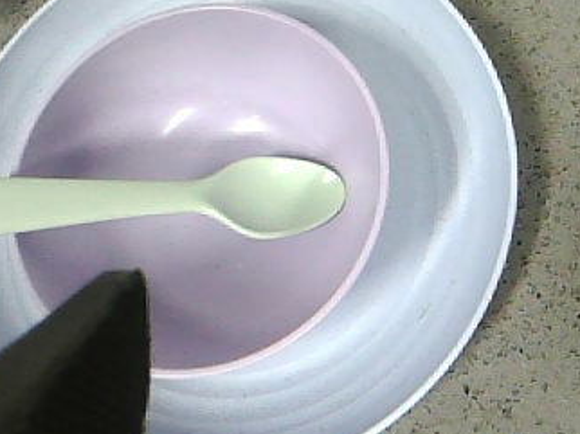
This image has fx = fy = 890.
(1) What depth does the camera see the surface at (x=323, y=258) at?
[a] 32.6 centimeters
[b] 54.4 centimeters
Solution: [a]
(2) Identify the one closer to the camera: the surface at (x=80, y=366) or the surface at (x=227, y=18).
[a] the surface at (x=80, y=366)
[b] the surface at (x=227, y=18)
Solution: [a]
(3) I want to know how far the surface at (x=177, y=189) is from the camera.
[a] 65.2 centimeters
[b] 32.1 centimeters
Solution: [b]
(4) How far away does the surface at (x=445, y=271) sit from the point where this was shot?
[a] 14.9 centimeters
[b] 32.3 centimeters
[c] 70.2 centimeters
Solution: [b]
